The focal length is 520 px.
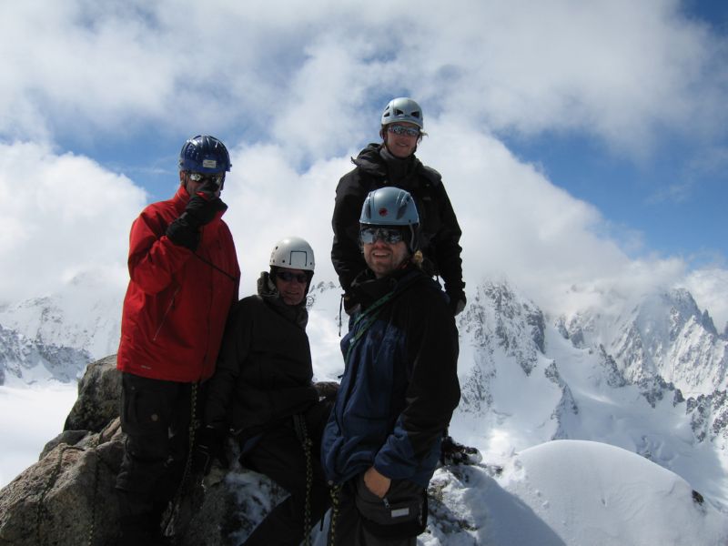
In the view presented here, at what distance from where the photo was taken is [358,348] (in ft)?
14.5

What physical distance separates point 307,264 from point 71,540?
4.00 m

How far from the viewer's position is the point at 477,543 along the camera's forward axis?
257 inches

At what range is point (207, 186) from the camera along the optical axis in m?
5.73

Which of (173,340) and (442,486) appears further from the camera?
(442,486)

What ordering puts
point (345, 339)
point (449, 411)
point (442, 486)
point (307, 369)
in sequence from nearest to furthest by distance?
point (449, 411) < point (345, 339) < point (307, 369) < point (442, 486)

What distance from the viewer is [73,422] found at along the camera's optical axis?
8.63 meters

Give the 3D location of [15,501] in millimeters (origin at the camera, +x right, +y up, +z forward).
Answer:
(-3828, -2517, 5695)

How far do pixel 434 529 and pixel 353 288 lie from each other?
384 centimetres

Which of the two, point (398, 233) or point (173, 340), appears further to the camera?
point (173, 340)

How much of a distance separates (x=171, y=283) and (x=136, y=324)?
0.55m

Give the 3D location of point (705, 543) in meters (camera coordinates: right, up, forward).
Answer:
(4.55, -3.60, 6.89)

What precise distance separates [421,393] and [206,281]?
3.01 meters

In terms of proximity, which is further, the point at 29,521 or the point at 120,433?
the point at 120,433

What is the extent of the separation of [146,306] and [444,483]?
15.5 ft

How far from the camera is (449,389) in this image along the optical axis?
3.92 m

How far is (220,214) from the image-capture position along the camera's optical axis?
5.69 m

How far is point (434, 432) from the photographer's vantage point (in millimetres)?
3930

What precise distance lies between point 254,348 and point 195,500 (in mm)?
2158

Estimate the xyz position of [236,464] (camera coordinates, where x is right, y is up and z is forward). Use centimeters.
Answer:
(-164, -245, 663)

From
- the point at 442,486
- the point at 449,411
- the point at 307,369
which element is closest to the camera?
the point at 449,411

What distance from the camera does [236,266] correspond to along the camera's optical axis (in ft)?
20.6

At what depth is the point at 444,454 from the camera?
771 centimetres
